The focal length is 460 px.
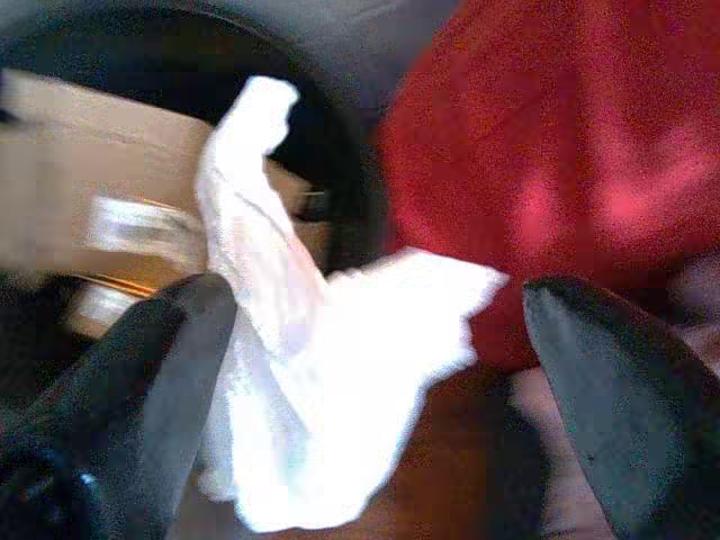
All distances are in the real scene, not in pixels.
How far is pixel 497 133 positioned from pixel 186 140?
251 millimetres

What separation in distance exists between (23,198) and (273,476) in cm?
34.5

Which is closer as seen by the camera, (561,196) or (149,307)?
(149,307)

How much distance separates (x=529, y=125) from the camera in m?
0.211

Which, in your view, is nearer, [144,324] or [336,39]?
[144,324]

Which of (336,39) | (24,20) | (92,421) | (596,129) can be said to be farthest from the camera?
(336,39)

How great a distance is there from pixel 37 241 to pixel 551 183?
0.378 meters

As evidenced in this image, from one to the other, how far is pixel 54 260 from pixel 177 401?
37.2 centimetres

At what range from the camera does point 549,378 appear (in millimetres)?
97

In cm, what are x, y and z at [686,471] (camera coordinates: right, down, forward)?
(4.3, 2.7, 6.1)

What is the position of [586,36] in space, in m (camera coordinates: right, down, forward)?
(0.083, -0.085, 0.167)

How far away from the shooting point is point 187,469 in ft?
0.252

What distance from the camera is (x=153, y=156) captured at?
367 mm

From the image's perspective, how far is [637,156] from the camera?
187 mm

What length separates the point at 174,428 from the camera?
0.231ft

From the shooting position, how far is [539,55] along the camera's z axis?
0.187 metres

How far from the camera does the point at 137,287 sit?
372mm

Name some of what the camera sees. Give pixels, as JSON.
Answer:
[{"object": "crumpled white tissue", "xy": [321, 394]}]
